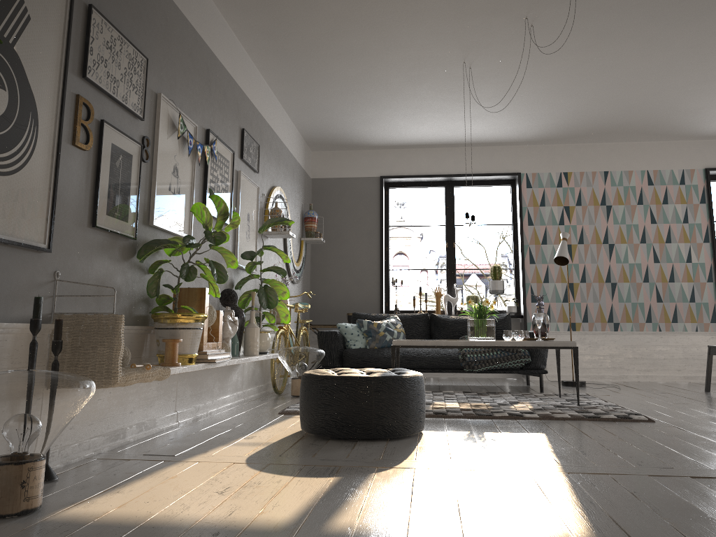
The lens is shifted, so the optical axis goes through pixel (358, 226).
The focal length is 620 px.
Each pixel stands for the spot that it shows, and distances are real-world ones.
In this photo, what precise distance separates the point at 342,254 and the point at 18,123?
594cm

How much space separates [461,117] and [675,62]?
7.35ft

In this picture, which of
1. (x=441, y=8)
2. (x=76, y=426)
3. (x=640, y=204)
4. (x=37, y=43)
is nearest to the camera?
(x=37, y=43)

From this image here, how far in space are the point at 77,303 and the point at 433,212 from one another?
37.1m

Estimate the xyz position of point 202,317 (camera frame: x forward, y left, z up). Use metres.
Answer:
(3.39, 0.85, -0.50)

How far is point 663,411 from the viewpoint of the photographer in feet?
15.1

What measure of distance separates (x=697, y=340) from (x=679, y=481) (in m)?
5.81

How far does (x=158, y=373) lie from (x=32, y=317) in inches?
29.4

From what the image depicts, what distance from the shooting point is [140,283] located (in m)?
3.41

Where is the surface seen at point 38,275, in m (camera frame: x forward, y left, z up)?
(2.51, 1.30, -0.20)

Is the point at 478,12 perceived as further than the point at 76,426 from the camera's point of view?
Yes

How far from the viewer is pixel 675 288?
7.60 m

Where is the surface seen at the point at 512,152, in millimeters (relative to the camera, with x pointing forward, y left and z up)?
(8118, -2023, 964)

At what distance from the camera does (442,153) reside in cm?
823

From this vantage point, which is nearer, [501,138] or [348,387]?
[348,387]

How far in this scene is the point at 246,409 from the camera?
4.60 meters

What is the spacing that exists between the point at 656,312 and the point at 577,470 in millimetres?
5704

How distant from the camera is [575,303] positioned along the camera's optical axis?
7.71 metres

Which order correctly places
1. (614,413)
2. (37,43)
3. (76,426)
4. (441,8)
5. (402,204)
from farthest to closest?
(402,204) > (441,8) > (614,413) > (76,426) > (37,43)

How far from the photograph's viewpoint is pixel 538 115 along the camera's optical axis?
7009mm

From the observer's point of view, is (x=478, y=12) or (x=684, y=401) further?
(x=684, y=401)

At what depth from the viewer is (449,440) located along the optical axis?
3316mm

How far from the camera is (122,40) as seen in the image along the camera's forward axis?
3191 millimetres
